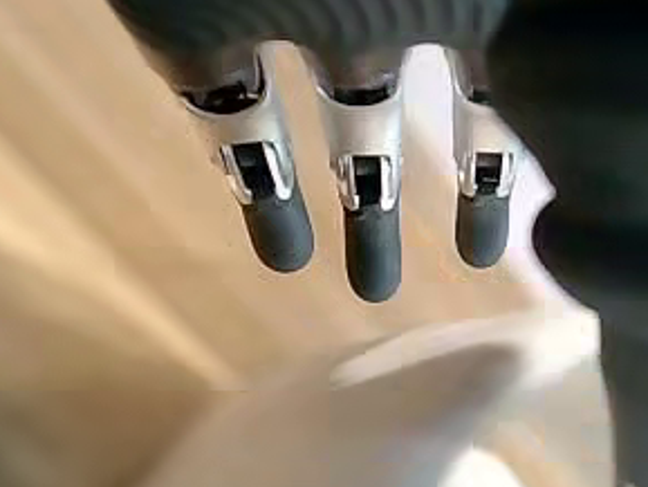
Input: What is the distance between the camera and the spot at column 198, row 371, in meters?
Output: 0.148 m
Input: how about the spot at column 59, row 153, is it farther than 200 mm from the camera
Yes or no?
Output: no
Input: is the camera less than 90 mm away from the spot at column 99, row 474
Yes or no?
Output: no
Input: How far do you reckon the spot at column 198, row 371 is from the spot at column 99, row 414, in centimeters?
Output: 2.1 cm
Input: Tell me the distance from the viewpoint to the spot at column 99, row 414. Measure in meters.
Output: 0.143 m
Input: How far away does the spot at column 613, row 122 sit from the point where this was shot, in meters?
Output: 0.050 m
